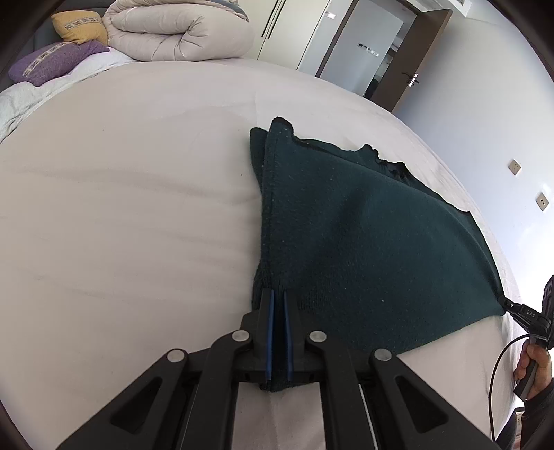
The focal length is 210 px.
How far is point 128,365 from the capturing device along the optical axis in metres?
0.08

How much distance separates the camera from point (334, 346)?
0.07 m

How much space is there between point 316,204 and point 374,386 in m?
0.15

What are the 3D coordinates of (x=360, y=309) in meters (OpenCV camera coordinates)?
(0.061, 0.051, 0.141)

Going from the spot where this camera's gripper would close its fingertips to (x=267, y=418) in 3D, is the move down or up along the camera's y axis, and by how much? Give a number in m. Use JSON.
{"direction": "down", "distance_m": 0.063}

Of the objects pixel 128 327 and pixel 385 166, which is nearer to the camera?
pixel 128 327

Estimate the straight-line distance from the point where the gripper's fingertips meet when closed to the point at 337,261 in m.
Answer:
0.06

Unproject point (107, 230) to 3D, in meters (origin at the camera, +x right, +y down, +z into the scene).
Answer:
(-0.128, -0.008, 0.122)

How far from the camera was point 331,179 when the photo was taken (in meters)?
0.21

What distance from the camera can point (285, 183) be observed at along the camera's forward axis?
186 millimetres

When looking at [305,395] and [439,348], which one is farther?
[439,348]

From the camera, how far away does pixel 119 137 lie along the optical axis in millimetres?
190

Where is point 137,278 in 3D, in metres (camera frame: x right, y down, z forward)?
(-0.089, 0.024, 0.113)

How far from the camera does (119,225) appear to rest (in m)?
0.13

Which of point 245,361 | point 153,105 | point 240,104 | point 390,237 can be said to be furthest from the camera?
point 240,104

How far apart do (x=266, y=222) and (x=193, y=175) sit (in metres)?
0.09

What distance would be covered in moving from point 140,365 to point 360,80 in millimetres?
3914

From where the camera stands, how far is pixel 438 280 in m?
0.19

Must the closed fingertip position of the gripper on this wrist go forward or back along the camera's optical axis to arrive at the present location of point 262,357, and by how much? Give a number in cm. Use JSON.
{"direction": "back", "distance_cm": 5.9}

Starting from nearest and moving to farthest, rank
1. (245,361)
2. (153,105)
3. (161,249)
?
(245,361) → (161,249) → (153,105)

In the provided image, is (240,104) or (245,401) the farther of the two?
(240,104)

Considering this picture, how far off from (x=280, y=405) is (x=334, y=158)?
0.838 feet

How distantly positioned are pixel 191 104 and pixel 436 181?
65.1cm

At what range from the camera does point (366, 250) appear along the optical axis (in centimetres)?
17.2

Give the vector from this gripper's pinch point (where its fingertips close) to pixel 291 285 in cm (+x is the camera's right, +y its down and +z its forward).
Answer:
(0.9, -0.6, 0.2)

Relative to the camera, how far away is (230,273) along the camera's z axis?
13.6 centimetres

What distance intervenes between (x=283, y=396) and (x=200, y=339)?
5.8 centimetres
